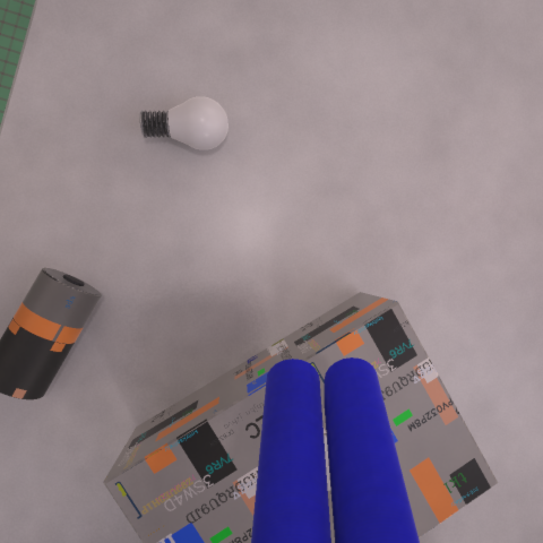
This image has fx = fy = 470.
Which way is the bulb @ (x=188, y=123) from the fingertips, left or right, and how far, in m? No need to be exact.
Left: 0.05 m.
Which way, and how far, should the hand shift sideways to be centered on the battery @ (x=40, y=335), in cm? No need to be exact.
Left: 11 cm.
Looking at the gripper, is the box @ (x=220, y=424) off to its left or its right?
Left.
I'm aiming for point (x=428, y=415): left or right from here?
Right.
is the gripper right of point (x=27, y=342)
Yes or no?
Yes.
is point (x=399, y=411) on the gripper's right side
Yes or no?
Yes.
